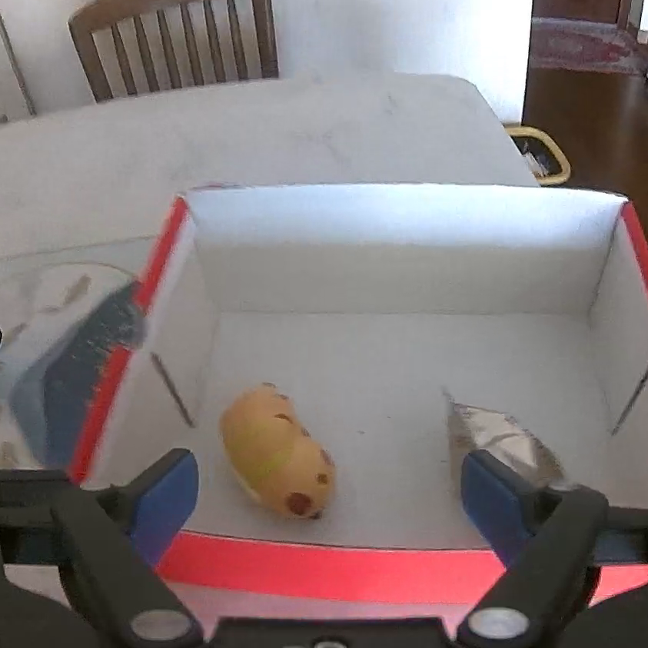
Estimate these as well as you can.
Tell me how long the yellow toy animal is, end to end. Answer in cm. Tell me briefly.

7.7 centimeters.

Checking: how far is the yellow toy animal from my camera right now? Answer in cm. Tell me briefly.

Somewhere near 28.5 centimeters.

Tell me the width of the yellow toy animal in the real world. Answer in cm. Tell me briefly.

Something like 4.4 centimeters.

What is the distance between the silver snack packet at (506, 440) and the yellow toy animal at (280, 463), measured point to point? Answer in cm. Answer in a sentence.

It comes to 11.5 centimeters.

depth of the placemat
Answer in cm. Answer in a sentence.

The placemat sits about 44.1 centimeters away.

